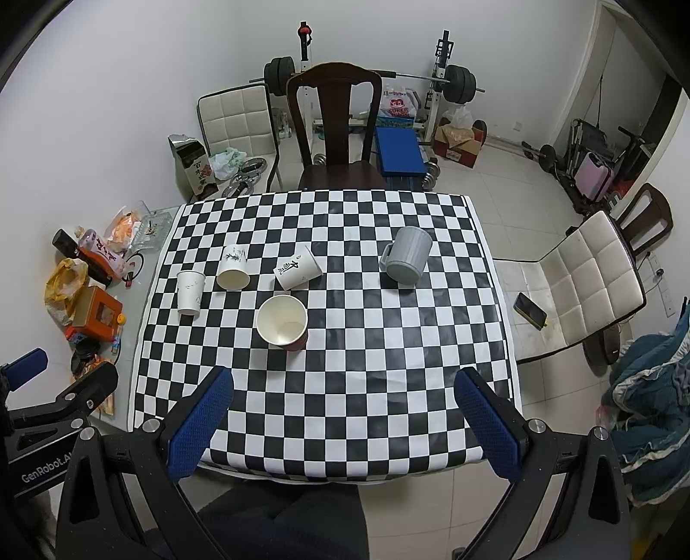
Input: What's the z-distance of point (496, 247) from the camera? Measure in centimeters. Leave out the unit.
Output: 149.6
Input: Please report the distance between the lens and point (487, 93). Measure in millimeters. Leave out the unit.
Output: 1604
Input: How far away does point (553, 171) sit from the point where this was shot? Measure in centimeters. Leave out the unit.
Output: 188.9
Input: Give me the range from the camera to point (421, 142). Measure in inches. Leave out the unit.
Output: 75.3
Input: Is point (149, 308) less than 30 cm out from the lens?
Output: No
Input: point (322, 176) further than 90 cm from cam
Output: Yes
